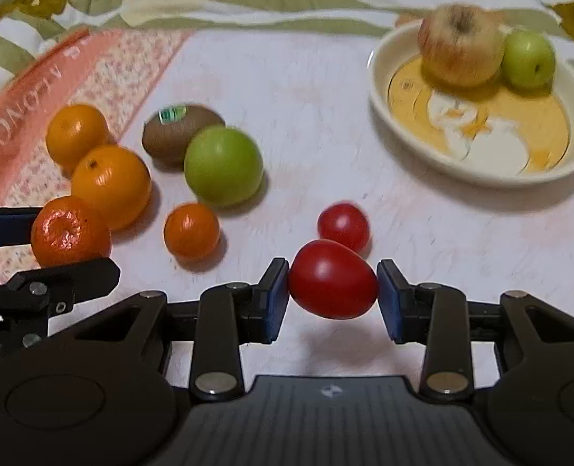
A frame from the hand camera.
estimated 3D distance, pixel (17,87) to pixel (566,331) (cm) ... 48.5
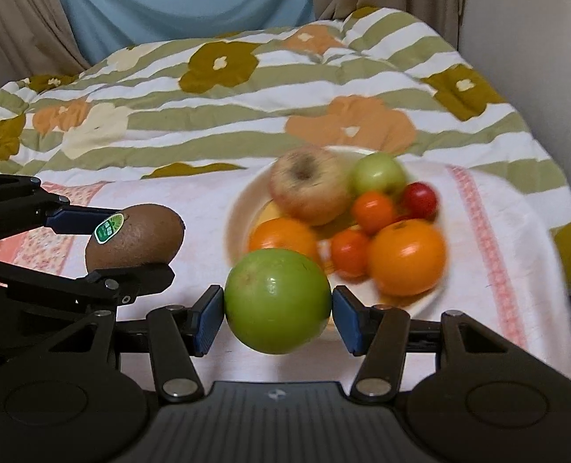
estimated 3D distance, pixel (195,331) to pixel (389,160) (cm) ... 23.9
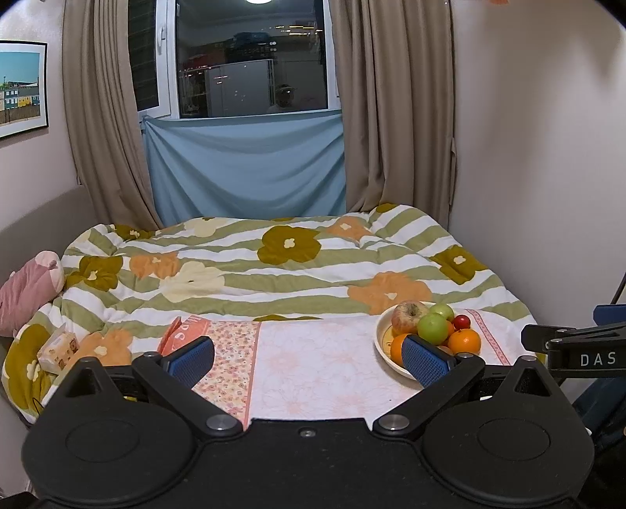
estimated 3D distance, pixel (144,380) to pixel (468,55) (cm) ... 171.5
